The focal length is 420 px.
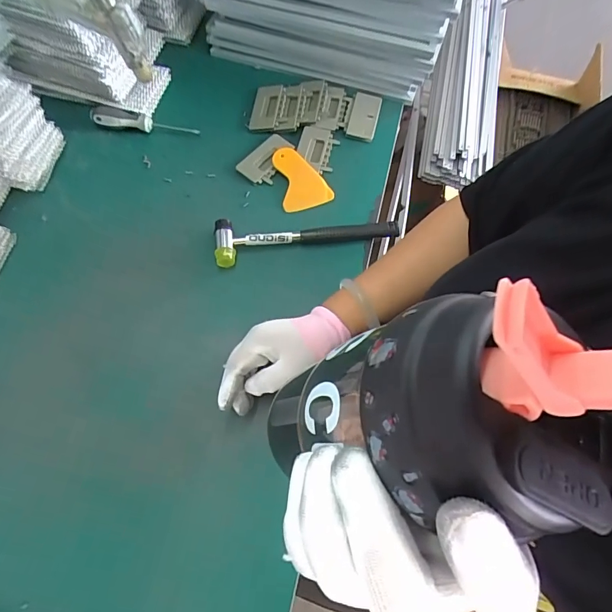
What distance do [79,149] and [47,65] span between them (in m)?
0.122

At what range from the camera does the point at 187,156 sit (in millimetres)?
613

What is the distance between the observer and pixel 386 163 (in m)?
0.616

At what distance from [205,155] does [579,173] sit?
0.490 metres

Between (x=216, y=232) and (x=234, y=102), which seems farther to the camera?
(x=234, y=102)

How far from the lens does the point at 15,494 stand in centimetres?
46.7

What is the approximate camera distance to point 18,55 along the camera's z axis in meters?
0.588

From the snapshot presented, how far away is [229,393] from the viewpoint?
1.404ft

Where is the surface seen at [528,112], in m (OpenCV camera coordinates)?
(0.592, -0.514, 1.117)

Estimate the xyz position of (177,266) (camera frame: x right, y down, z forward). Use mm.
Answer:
(-169, -52, 554)

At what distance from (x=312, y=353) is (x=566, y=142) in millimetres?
276

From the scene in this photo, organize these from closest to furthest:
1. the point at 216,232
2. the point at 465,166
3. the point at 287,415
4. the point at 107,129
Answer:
the point at 287,415
the point at 216,232
the point at 107,129
the point at 465,166

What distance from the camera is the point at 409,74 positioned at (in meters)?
0.614

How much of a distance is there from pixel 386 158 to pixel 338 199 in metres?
0.106

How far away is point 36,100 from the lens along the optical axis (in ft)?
1.775

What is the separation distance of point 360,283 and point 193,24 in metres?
0.559

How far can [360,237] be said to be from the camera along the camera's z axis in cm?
56.2

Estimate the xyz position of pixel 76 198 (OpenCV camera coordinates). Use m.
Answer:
(-0.319, -0.149, 0.582)

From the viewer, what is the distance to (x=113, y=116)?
0.608m

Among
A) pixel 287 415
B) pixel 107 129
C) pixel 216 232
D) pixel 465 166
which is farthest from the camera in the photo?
pixel 465 166

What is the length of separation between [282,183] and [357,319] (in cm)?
25.5

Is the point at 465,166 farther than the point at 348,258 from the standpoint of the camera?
Yes
